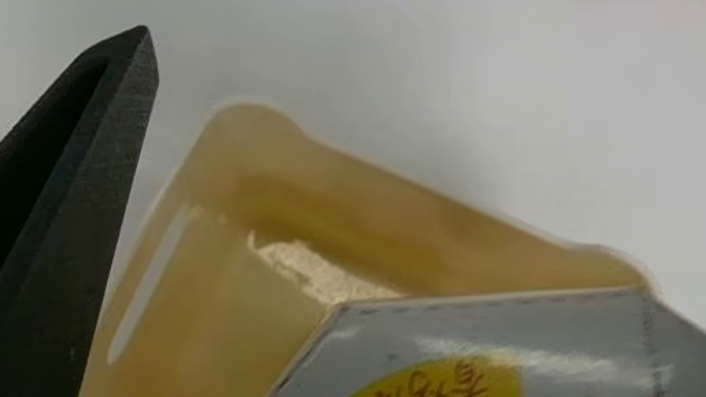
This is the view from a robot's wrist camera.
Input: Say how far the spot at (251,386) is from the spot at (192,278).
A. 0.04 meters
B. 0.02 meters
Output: A
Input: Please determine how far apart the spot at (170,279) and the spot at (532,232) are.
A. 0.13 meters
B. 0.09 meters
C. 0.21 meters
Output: A
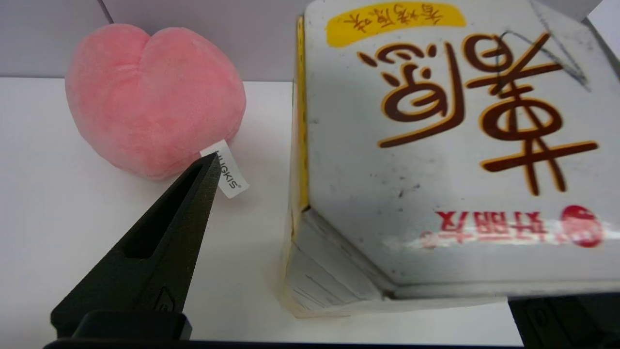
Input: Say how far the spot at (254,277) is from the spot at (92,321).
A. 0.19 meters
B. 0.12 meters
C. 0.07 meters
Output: A
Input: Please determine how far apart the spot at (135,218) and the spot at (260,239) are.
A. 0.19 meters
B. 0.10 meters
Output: B
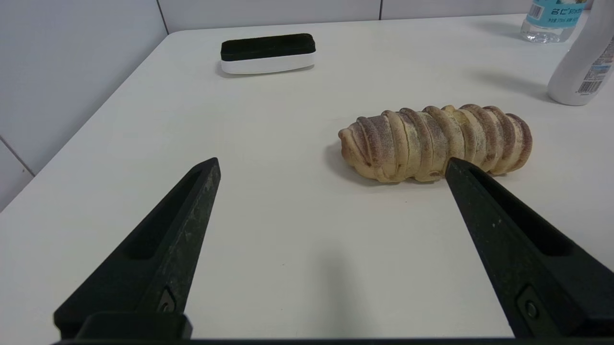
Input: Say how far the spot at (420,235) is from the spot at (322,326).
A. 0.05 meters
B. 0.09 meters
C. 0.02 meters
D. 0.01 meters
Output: B
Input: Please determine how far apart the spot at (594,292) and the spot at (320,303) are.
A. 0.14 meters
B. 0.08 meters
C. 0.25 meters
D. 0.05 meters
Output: A
